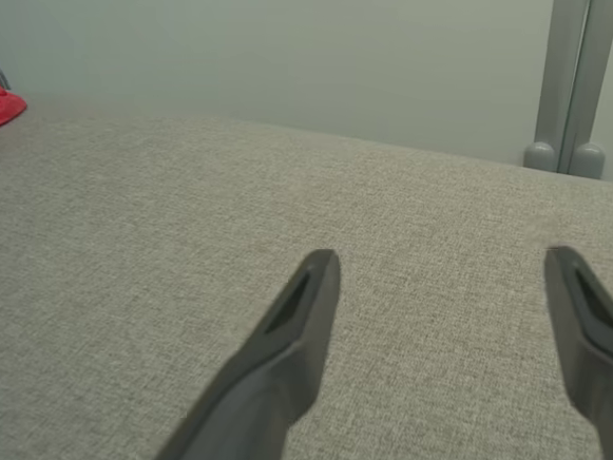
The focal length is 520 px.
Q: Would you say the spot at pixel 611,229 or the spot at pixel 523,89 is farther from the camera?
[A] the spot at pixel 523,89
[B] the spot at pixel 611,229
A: A
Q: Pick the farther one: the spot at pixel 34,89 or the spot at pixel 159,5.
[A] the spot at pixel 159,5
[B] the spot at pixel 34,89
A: B
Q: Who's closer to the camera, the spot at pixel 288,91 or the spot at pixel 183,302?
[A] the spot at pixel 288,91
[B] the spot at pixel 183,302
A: B
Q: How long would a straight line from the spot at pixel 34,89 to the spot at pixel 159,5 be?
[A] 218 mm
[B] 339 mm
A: B
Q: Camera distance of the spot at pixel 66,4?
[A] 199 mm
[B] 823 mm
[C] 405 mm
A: B
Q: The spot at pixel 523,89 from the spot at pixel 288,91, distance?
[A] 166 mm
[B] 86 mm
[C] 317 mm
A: C
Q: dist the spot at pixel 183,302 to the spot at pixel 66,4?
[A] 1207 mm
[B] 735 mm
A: B
